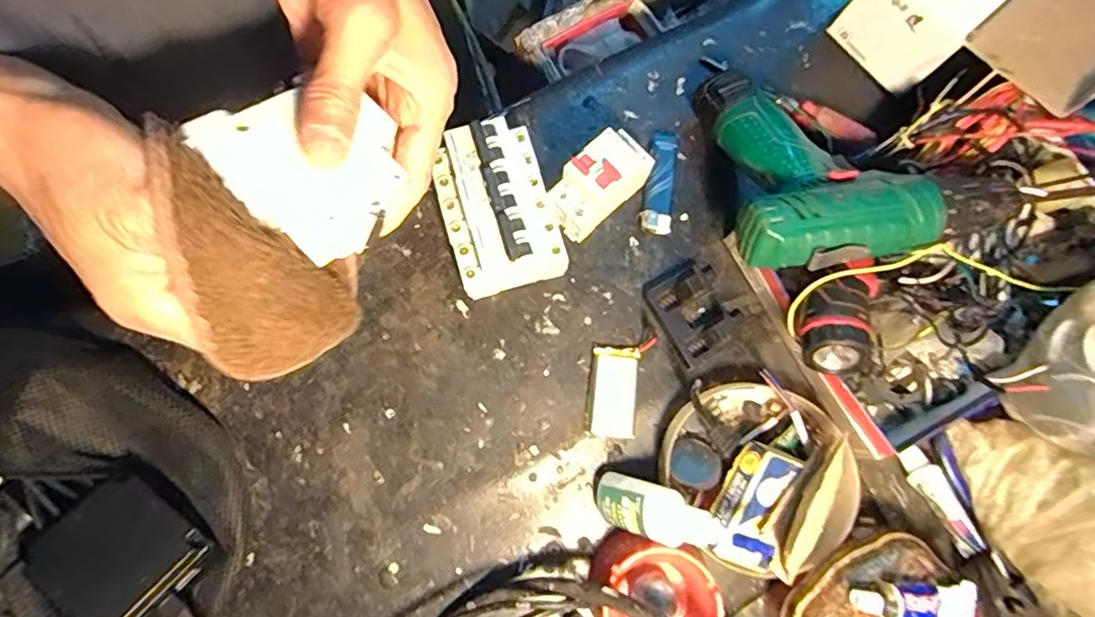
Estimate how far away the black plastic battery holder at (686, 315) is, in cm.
45.2
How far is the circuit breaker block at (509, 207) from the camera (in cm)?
43.6
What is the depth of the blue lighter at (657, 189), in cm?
47.5
